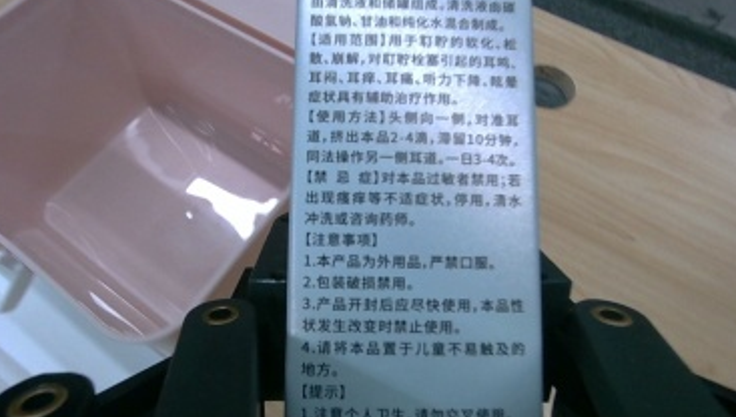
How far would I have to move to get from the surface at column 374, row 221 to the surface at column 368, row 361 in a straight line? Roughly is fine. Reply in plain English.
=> Roughly 1 inch.
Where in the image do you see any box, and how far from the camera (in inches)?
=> column 117, row 163, 14 inches
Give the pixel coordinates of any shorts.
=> I'd need a view that shows the shorts, and this one doesn't.
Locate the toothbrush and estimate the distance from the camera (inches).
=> I can't spot any toothbrush.
